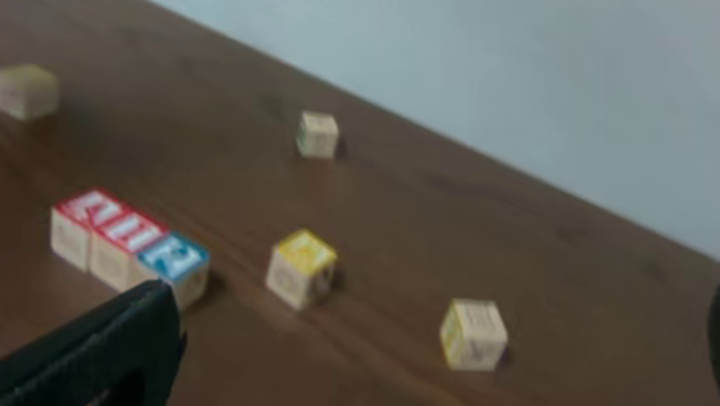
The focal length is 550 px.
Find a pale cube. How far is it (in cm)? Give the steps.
Pixel: (24, 83)
Opposite edges: (26, 66), (26, 118)
Apparent size = 118 - 66 = 52 px
Real size ~ 4.1 cm
Distance = focal length * real size / apparent size = 550 * 4.1 / 52 = 43.4 cm
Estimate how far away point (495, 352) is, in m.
0.343
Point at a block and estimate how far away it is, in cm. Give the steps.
Pixel: (471, 327)
Opposite edges: (473, 300), (473, 369)
Apparent size = 369 - 300 = 69 px
Real size ~ 4.2 cm
Distance = focal length * real size / apparent size = 550 * 4.2 / 69 = 33.5 cm
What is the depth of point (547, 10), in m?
0.583
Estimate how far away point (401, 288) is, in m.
0.393
